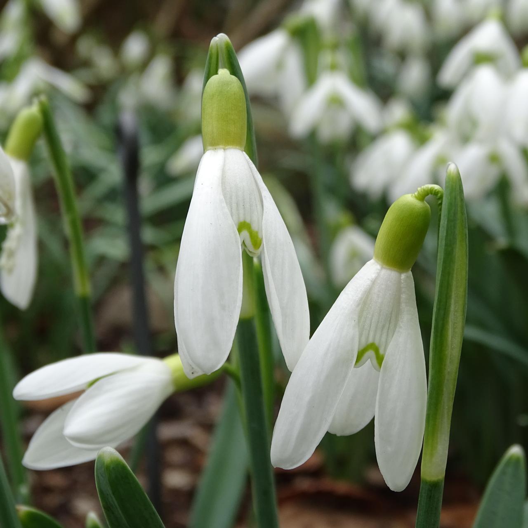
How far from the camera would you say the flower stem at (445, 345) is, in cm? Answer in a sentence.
From the viewpoint of this photo, the flower stem at (445, 345) is 11.0 centimeters away.
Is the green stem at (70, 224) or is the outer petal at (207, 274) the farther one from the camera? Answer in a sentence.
Measured from the camera, the farther of the green stem at (70, 224) and the outer petal at (207, 274) is the green stem.
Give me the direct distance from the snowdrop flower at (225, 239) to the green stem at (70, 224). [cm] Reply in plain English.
Straight-line distance, the snowdrop flower at (225, 239) to the green stem at (70, 224): 5.8 centimeters.
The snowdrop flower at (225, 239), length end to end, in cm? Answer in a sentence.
In real life, the snowdrop flower at (225, 239) is about 3.2 centimeters long.
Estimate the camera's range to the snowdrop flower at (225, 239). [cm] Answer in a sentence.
The z-distance from the camera to the snowdrop flower at (225, 239) is 10.6 centimeters.
